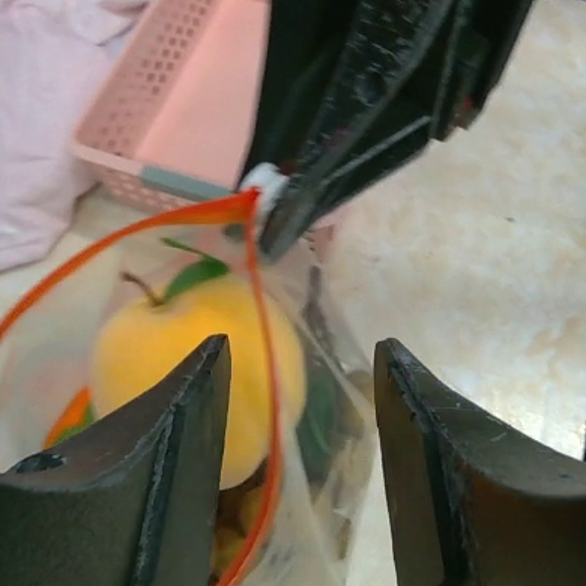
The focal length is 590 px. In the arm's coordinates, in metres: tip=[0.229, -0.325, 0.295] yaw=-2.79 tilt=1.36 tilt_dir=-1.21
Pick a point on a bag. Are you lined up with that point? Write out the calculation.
Bag: pixel (176, 278)
Where the gripper would land if lowered vertically: (316, 430)
Gap right in the image ≈ -0.046 m
Gap up in the image ≈ 0.043 m
Image right, in the arm's axes = (cos(yaw), sin(yaw)) = (cos(-2.79), sin(-2.79)) = (-0.939, -0.344)
Image up, in the arm's axes = (-sin(yaw), cos(yaw)) = (0.344, -0.939)
Move = gap right * image right + gap up * image up = -0.046 * (-0.939, -0.344) + 0.043 * (0.344, -0.939) = (0.058, -0.025) m
Goal = tip + move = (0.229, -0.325) + (0.058, -0.025) = (0.287, -0.350) m
Length of the move = sqrt(0.058^2 + (-0.025)^2) = 0.063 m
Lined up (within 0.02 m)? 0.063 >= 0.02, so no
